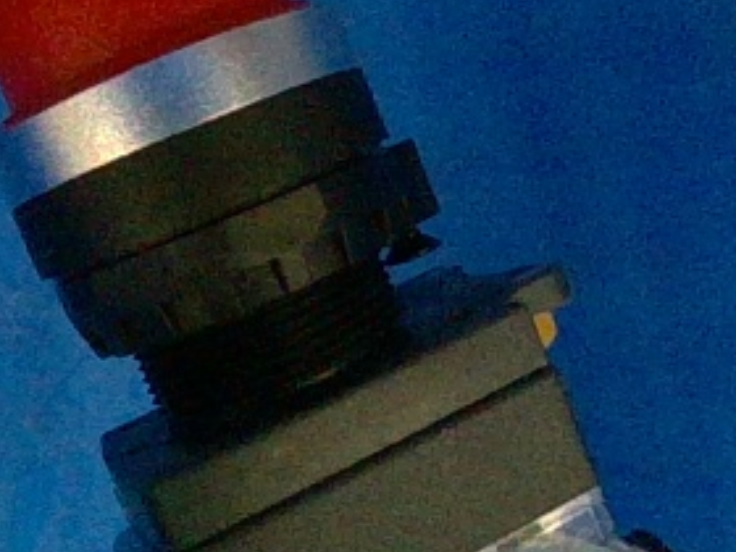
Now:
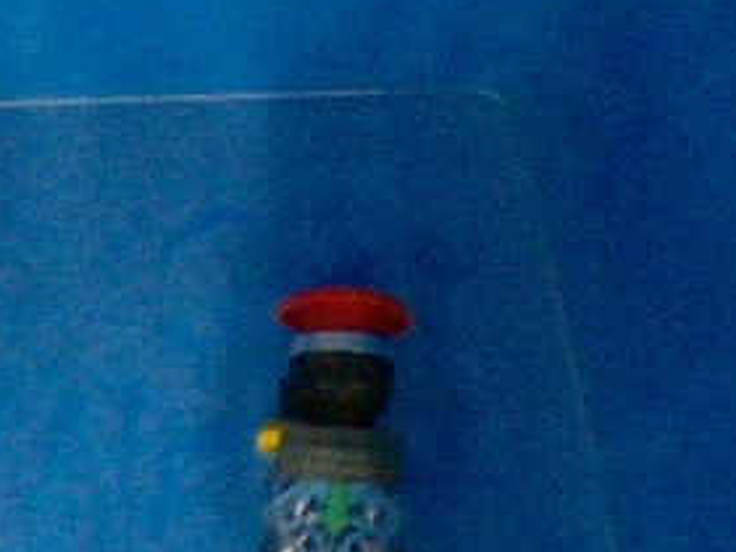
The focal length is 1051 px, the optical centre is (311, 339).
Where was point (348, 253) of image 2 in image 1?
[562, 228]
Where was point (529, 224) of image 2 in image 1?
out of view
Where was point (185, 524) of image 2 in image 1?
out of view
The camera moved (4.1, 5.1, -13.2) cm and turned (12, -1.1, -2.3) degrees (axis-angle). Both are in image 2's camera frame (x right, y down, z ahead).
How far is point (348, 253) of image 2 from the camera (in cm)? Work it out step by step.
In image 1: (562, 228)
Lens distortion: small
Corrected for the turn = (562, 228) rotated by (-12, 1.1, 2.3) degrees = (584, 460)
Parallax in x = 584 - 348 = 236 px
Pixels from centre = 584 - 311 = 273 px
Depth = (focal length · move right - pixels from centre · move ahead) / parallax = (1051 · 4.1 - 273 · (-13.2)) / 236 = (4309.1 - (-3603.6)) / 236 = 7912.7 / 236 = 33.5 cm
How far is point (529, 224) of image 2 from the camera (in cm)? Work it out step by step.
In image 1: out of view, so can't triangulate
Estimated depth ≈ 34.5 cm
